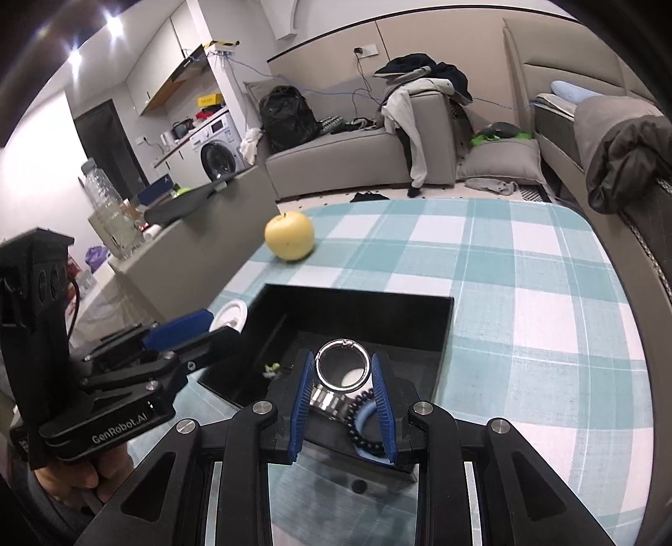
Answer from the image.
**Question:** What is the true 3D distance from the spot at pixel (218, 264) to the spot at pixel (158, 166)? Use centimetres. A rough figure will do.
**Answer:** Around 307 centimetres, point to point.

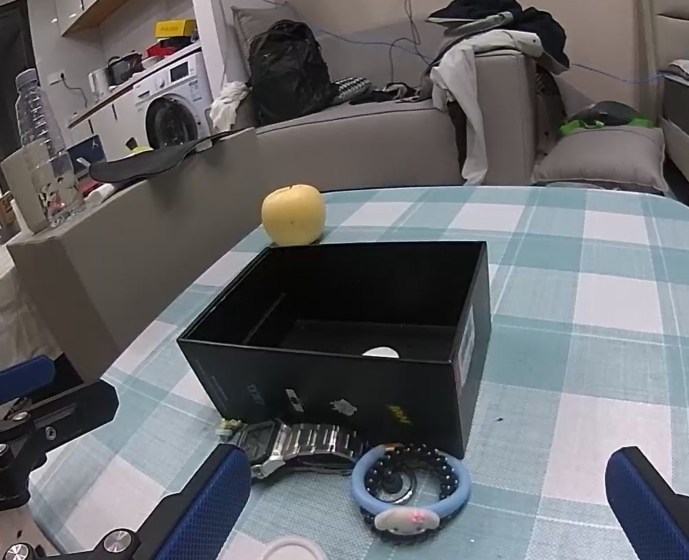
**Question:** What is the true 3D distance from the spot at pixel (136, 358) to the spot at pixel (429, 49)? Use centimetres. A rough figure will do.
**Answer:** Around 177 centimetres, point to point.

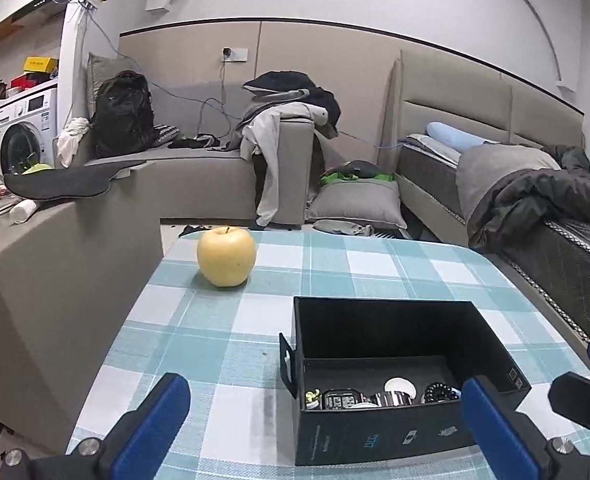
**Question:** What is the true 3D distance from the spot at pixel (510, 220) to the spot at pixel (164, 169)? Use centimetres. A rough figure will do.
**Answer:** Around 133 centimetres, point to point.

